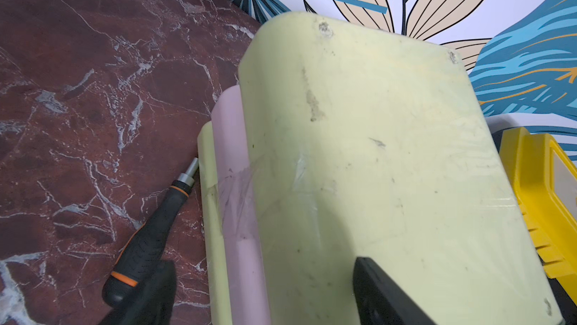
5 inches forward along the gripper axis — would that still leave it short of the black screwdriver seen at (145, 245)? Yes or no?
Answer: no
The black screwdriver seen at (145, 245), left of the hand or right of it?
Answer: left
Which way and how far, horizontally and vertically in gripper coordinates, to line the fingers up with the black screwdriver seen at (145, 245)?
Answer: left by 4.6 inches, down by 4.4 inches
